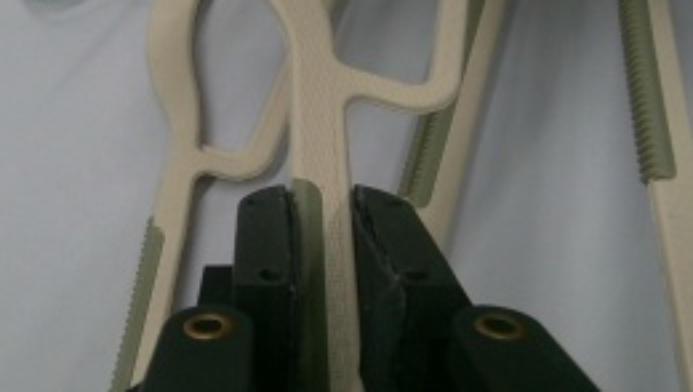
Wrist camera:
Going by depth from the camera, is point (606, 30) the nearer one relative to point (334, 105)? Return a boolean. False
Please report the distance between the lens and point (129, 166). About 196 mm.
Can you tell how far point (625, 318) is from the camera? About 159 mm.
